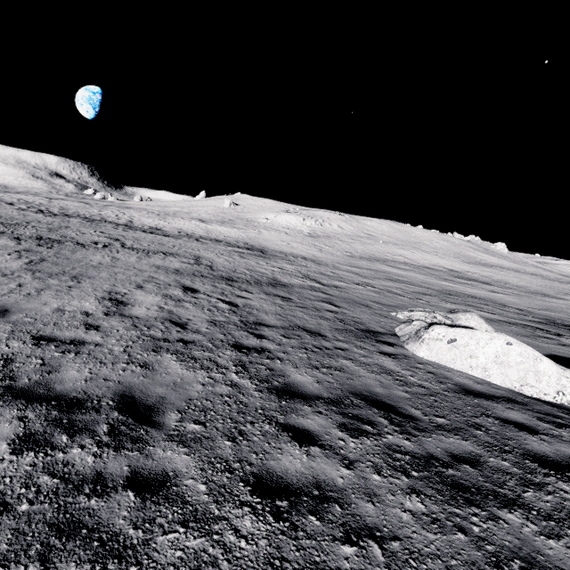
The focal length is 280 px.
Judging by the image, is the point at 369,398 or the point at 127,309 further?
the point at 127,309

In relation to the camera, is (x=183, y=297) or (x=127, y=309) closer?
(x=127, y=309)

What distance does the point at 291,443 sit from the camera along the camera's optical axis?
387cm

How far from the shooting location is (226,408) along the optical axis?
449 cm

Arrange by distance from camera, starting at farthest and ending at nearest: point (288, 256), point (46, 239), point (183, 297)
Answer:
point (288, 256) → point (46, 239) → point (183, 297)

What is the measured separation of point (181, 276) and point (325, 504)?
40.9ft

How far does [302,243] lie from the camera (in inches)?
1681

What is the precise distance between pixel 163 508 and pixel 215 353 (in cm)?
386

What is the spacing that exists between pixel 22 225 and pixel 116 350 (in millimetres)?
22735

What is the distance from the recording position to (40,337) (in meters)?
6.07

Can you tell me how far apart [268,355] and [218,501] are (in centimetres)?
396

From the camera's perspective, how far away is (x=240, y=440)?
3.79 meters

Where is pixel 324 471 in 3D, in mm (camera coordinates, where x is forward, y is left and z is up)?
(3426, -476, -2243)

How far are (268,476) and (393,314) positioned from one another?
1106 centimetres

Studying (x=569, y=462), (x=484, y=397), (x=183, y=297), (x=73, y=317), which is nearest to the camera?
(x=569, y=462)

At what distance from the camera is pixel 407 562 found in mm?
2490

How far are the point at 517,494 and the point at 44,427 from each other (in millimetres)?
5887

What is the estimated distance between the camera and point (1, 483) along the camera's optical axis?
277 centimetres

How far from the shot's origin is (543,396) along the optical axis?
641 cm

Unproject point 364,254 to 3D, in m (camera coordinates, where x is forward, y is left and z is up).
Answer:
(41.62, -11.64, 4.49)

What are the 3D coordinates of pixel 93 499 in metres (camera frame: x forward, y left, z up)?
(2.72, 1.83, -2.04)

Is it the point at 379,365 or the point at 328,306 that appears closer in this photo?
the point at 379,365

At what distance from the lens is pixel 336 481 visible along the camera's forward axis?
10.8ft
